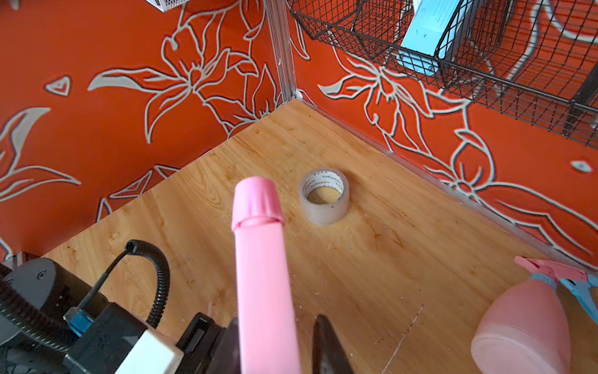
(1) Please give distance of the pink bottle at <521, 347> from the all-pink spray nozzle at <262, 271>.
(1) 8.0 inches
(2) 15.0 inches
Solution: (2) 15.0 inches
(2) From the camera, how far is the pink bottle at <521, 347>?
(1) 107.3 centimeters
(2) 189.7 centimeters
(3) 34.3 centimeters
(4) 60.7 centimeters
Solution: (3) 34.3 centimeters
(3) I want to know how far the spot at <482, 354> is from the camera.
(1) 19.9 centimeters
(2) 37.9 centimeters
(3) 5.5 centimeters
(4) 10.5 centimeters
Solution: (2) 37.9 centimeters
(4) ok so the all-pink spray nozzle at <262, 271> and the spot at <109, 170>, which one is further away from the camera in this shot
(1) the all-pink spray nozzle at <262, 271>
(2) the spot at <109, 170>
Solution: (2) the spot at <109, 170>
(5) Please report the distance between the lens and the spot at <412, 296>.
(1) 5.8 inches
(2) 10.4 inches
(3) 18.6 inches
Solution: (3) 18.6 inches
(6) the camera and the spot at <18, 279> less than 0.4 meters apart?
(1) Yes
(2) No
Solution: (1) Yes
